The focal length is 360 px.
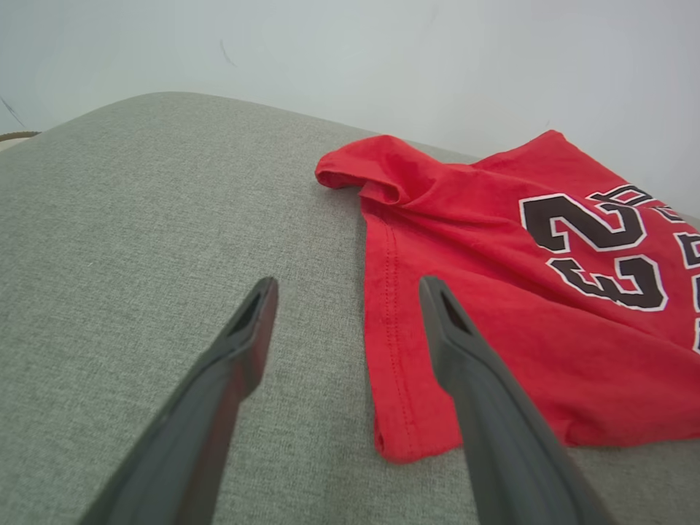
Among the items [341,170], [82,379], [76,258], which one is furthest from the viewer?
[341,170]

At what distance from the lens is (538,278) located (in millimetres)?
210

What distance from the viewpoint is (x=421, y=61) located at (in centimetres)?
51.8

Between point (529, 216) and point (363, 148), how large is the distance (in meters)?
0.122

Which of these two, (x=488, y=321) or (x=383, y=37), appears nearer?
(x=488, y=321)

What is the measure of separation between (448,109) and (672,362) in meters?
0.474

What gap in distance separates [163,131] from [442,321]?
31.6 cm

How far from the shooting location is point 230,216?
224mm

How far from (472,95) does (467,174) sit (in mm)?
375

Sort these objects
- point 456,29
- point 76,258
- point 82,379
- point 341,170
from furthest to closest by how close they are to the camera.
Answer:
point 456,29 > point 341,170 > point 76,258 > point 82,379

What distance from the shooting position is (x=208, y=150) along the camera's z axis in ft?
0.937

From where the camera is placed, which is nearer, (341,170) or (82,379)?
(82,379)

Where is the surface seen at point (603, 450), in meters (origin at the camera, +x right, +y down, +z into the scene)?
(0.118, 0.088, 0.164)

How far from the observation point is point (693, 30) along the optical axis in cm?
45.6

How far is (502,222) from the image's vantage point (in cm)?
23.4

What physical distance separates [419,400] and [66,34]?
29.73 inches

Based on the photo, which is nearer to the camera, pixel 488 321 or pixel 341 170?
pixel 488 321

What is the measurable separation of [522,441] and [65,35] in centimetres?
79.3

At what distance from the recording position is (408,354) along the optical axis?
0.171m

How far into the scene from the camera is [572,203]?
239mm

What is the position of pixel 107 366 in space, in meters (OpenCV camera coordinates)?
(-0.103, 0.044, 0.146)

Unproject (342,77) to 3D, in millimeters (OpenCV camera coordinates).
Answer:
(-13, -286, 540)

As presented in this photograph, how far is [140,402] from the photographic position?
140 mm
